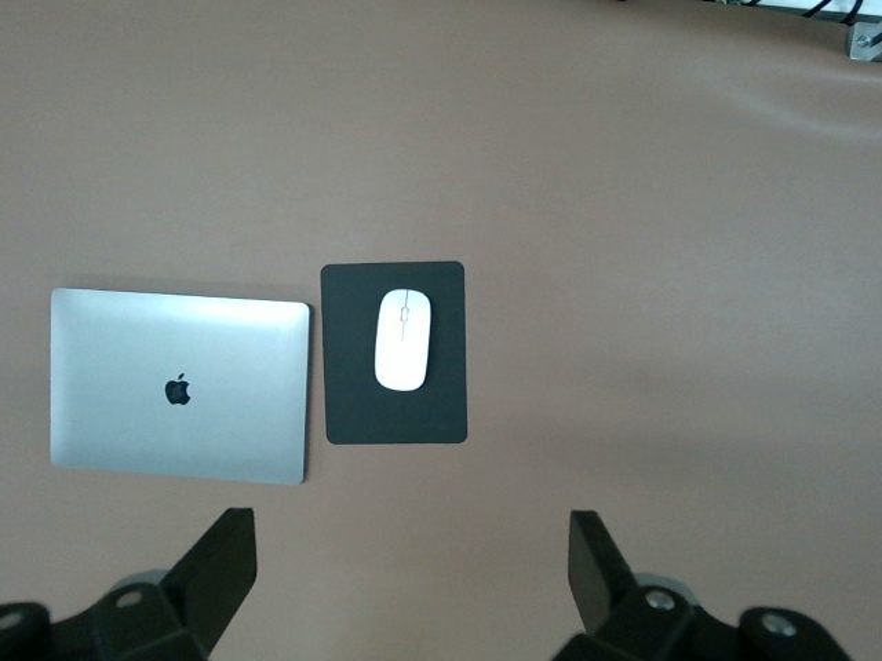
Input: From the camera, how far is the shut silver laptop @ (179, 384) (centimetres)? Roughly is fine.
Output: 61 centimetres from the camera.
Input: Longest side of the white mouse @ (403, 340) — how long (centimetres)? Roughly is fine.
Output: I make the white mouse @ (403, 340) about 11 centimetres.
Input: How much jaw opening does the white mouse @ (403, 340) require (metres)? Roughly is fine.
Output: 0.06 metres wide.
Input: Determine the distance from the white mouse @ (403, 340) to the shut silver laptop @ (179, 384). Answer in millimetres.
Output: That's roughly 266 millimetres.
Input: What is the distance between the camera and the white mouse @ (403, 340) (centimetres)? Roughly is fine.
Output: The camera is 59 centimetres from the white mouse @ (403, 340).
